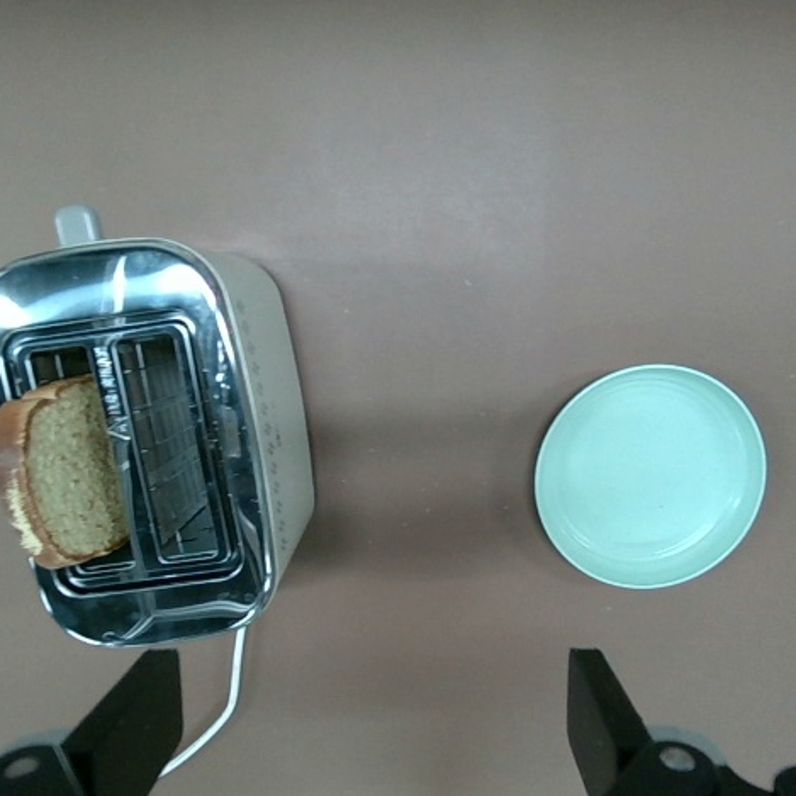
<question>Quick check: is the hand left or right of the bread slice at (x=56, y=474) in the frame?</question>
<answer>right</answer>
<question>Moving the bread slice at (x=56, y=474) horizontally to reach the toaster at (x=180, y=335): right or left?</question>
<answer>right</answer>
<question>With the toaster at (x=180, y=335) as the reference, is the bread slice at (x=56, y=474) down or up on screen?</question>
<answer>down</answer>
